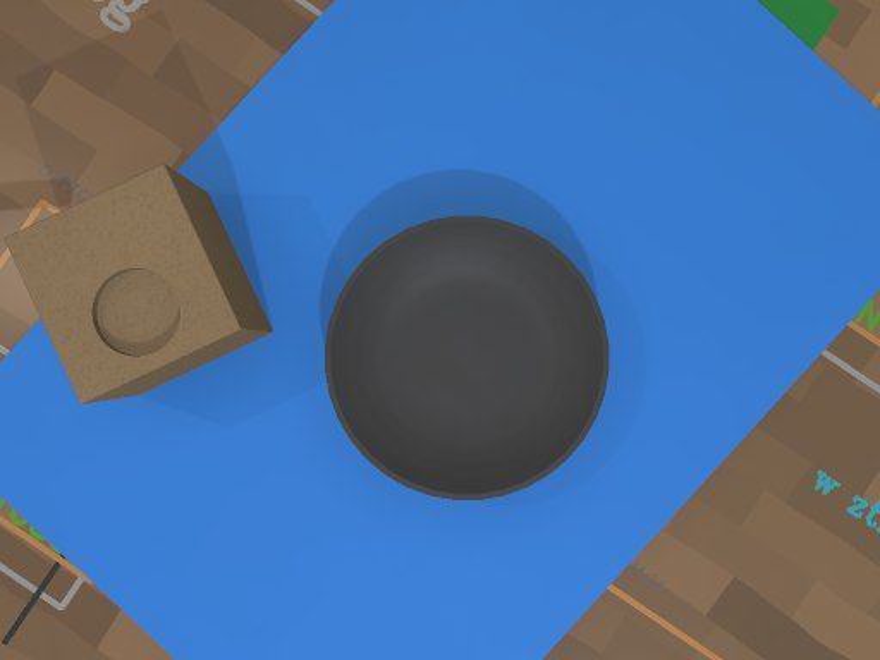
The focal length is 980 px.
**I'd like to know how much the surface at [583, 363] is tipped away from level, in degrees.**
~43°

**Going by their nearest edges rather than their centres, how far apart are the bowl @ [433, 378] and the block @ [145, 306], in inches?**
~1.1 inches

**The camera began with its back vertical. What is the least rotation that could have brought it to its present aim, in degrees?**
~89°

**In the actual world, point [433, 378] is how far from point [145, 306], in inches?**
~5.6 inches

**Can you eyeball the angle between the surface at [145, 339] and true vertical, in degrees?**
~90°

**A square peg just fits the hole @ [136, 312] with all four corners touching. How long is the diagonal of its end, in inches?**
~1.5 inches

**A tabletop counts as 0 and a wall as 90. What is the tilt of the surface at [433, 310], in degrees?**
~0°

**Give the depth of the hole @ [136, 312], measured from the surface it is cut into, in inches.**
~0.2 inches

